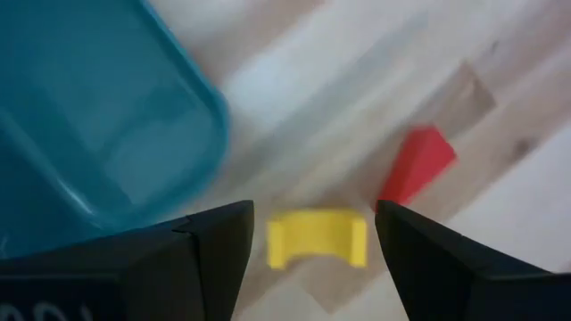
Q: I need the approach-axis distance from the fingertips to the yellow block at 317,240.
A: 2.3 in
